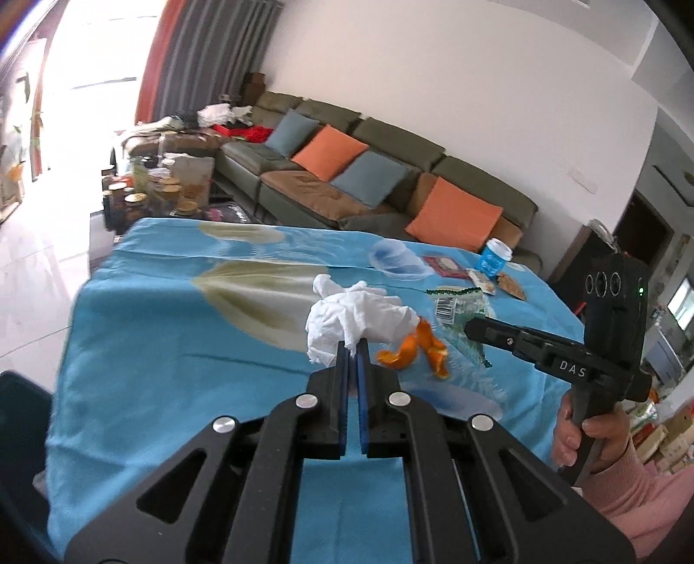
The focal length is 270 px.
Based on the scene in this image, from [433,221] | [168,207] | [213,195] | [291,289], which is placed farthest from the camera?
[433,221]

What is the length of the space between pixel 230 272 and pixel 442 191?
4.765ft

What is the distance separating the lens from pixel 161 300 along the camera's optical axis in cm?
19.1

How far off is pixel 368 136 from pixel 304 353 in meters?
1.971

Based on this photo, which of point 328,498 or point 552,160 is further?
point 552,160

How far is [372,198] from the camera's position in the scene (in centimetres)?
158.0

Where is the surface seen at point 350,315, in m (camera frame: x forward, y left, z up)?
(0.127, 0.000, -0.017)

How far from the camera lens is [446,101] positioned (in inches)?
60.16

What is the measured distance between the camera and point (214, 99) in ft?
8.400

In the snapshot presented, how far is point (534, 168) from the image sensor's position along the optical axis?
4.291ft

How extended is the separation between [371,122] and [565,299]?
190.5cm

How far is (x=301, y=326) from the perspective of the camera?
0.817 ft

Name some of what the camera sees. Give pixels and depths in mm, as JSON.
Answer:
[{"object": "long green sofa", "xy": [391, 143], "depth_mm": 1730}, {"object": "table", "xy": [174, 321], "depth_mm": 191}, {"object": "small snack bag", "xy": [484, 280], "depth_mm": 464}, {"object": "tissue", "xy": [356, 319], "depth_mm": 126}, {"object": "flat red packet", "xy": [443, 265], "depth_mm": 462}, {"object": "blue paper cup", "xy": [495, 258], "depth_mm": 486}]

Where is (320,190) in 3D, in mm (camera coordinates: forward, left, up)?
(1555, 179, 545)

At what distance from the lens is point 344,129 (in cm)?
189.6

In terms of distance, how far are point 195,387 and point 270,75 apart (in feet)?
12.182

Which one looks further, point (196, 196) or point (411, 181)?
point (411, 181)

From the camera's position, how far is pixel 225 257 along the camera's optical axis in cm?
28.4
